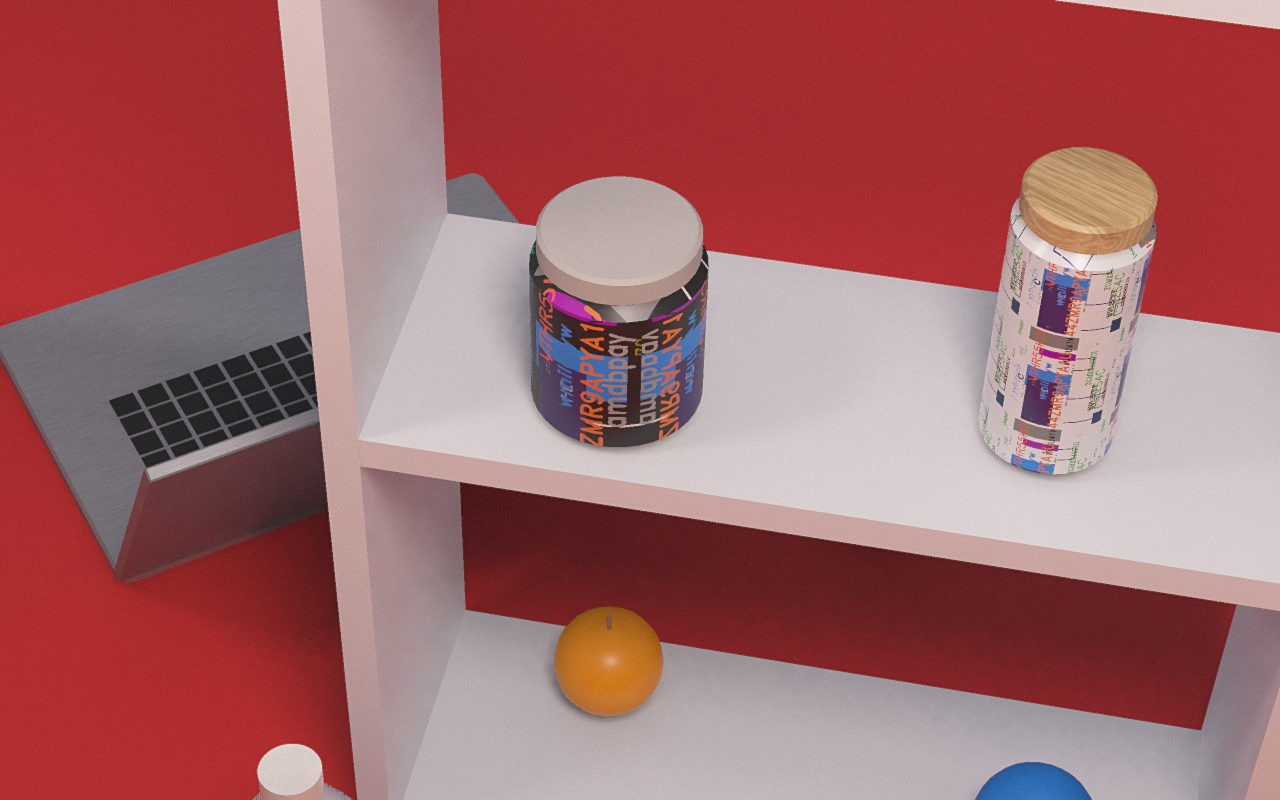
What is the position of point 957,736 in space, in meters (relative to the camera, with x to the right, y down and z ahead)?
(0.177, 0.188, 1.399)

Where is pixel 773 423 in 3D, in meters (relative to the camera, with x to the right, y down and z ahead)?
(0.061, 0.011, 1.146)

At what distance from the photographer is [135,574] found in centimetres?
148.1

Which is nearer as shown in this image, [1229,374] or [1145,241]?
[1145,241]

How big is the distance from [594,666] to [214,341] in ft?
1.325

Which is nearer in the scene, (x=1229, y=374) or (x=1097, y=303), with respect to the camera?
(x=1097, y=303)

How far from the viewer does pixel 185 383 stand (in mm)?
1595

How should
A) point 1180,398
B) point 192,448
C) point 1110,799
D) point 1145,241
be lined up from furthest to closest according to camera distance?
point 192,448 → point 1110,799 → point 1180,398 → point 1145,241

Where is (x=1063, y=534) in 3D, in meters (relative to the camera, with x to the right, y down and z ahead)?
(0.186, 0.059, 1.100)

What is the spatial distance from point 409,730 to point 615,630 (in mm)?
125

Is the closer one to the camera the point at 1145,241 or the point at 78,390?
the point at 1145,241

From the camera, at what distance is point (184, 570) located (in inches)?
59.02

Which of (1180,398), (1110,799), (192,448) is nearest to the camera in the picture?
(1180,398)

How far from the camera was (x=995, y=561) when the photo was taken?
110.7cm

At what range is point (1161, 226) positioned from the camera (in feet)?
5.722

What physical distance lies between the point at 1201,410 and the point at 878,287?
6.52 inches

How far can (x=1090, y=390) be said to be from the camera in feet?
3.555

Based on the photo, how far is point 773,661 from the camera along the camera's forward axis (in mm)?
1435

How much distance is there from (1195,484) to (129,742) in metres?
0.625

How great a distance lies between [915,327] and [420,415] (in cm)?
24.0

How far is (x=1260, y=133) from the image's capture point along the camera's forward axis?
1.821 m

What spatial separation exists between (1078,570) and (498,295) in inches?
12.11

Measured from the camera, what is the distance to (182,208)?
5.702 feet
